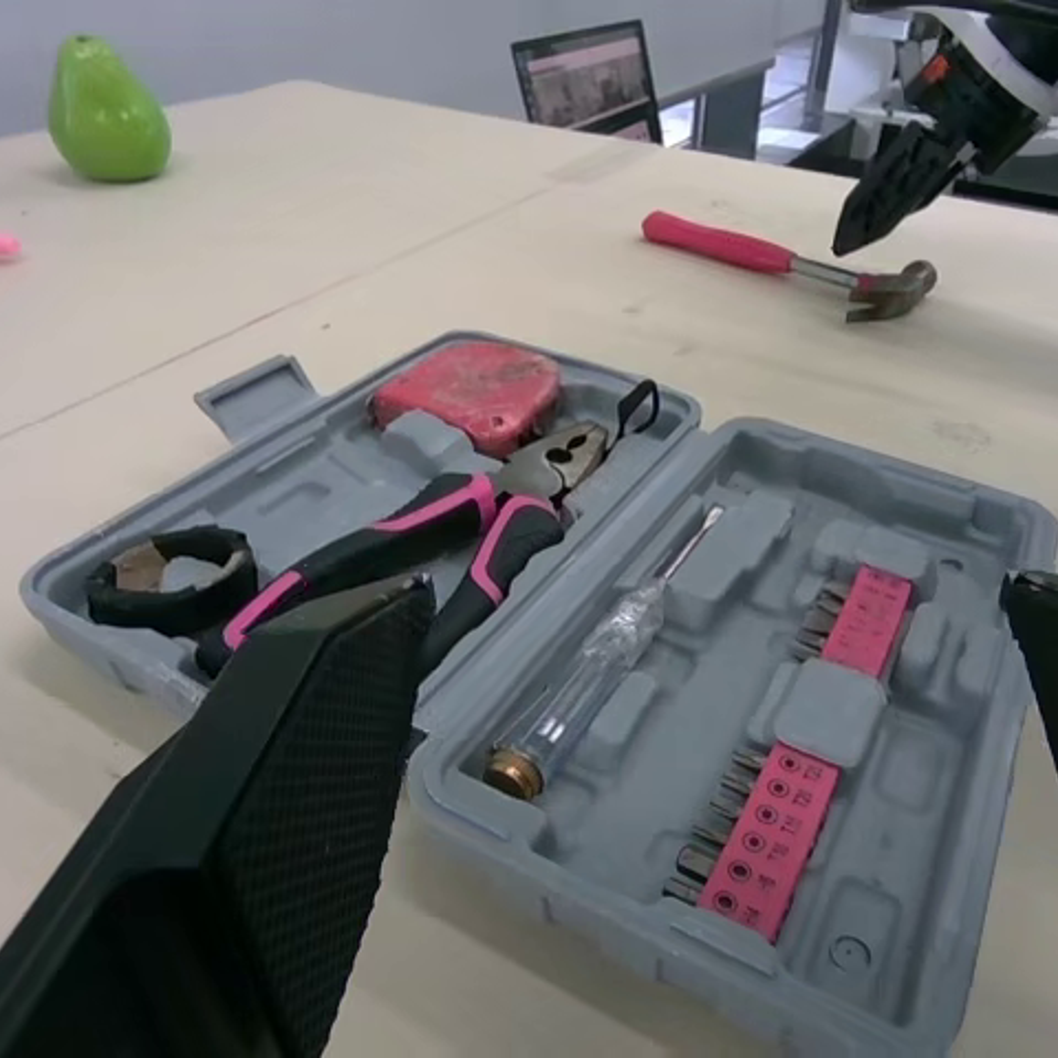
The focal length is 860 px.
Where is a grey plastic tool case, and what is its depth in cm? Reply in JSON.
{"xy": [865, 975], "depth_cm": 16.8}
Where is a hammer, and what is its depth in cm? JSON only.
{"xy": [873, 296], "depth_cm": 46.2}
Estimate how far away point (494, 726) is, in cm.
20.3
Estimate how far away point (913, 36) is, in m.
0.426
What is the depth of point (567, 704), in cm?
21.3
